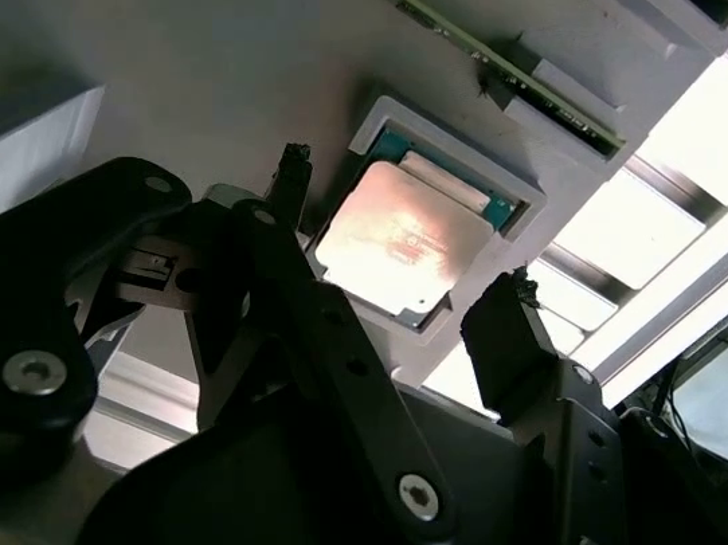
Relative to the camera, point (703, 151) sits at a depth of 166 millimetres.
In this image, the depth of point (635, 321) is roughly 202 millimetres.
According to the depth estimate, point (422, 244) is 160 millimetres from the camera.
